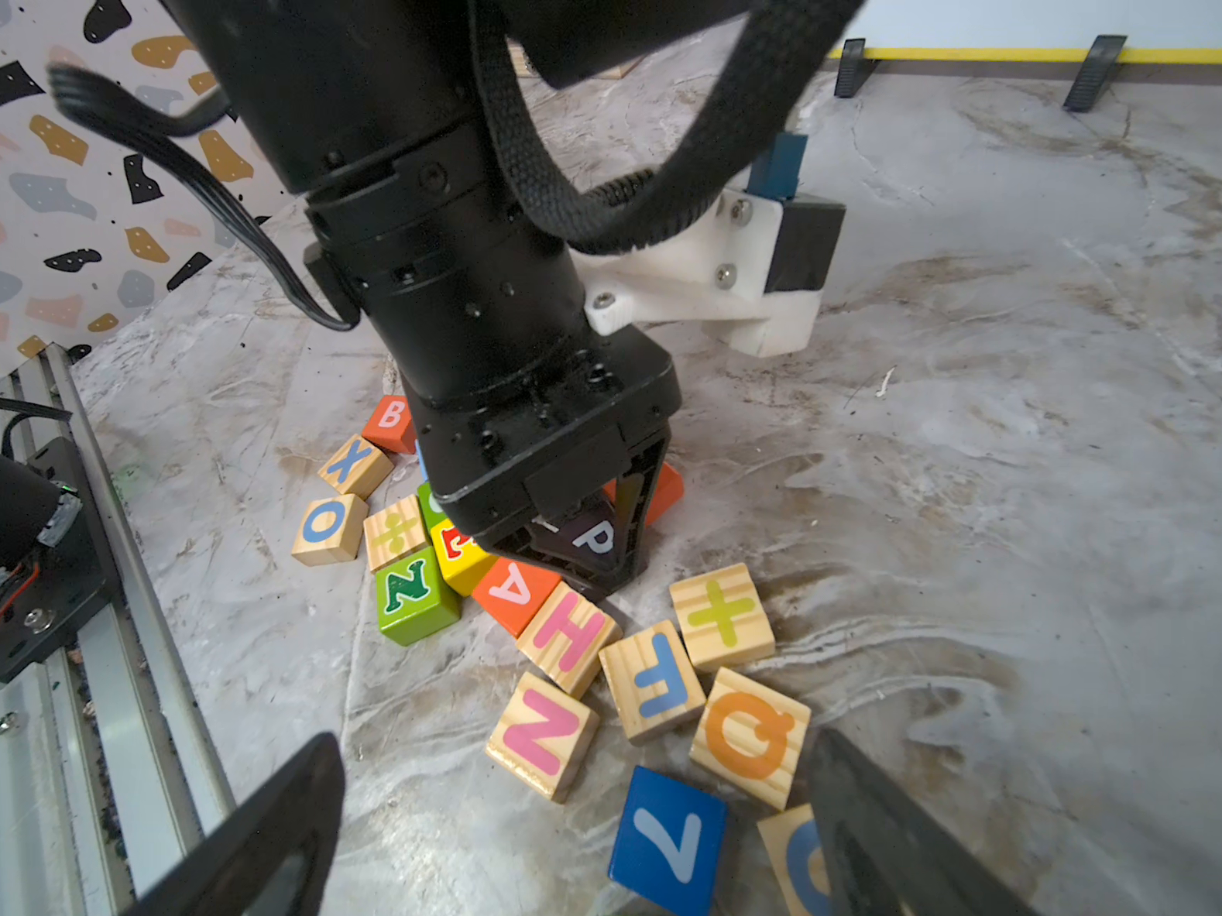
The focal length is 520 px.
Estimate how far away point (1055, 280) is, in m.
0.242
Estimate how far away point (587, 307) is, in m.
0.142
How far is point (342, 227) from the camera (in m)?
0.110
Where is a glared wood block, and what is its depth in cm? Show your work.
Location: (719, 608)
Edge pixels: (681, 631), (762, 607)
Size in the image = √((762 − 681)² + (631 − 607)²) = 84 px
Physical size ≈ 3.0 cm
Depth = focal length × physical size ÷ size in the image = 520 × 3.0 ÷ 84 = 18.6 cm
